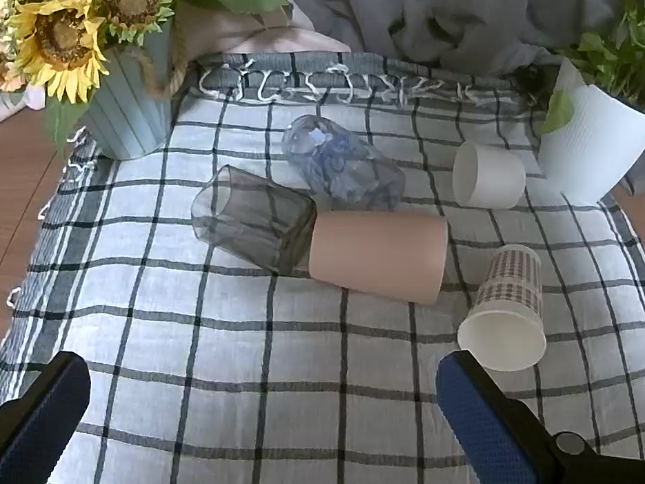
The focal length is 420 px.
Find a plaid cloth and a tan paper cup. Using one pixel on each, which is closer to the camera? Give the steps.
Plaid cloth: pixel (261, 480), depth ~ 26.6 cm
Tan paper cup: pixel (380, 253), depth ~ 31.5 cm
Depths: 26.6 < 31.5
Closer: plaid cloth
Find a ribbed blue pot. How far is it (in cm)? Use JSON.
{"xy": [127, 121], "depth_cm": 43.1}
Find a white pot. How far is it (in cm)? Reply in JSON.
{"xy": [587, 156], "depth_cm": 36.5}
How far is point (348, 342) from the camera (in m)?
0.33
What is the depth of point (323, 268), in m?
0.34
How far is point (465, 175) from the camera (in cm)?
39.8
